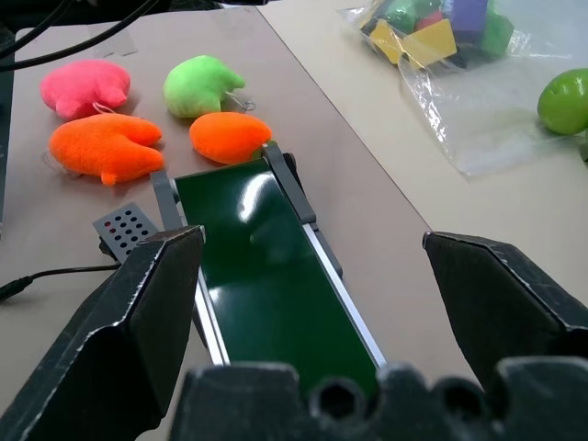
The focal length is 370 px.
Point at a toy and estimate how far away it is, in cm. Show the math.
Location: (84, 87)
Edges: (41, 99), (129, 76)
Apparent span = sqrt((129 - 41)^2 + (99 - 76)^2) = 91 px
Physical span: about 9.4 cm
Distance from the camera = focal length * physical span / apparent span = 370 * 9.4 / 91 = 38.2 cm
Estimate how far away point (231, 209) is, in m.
0.274
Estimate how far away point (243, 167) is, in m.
0.303
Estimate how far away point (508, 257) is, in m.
0.071
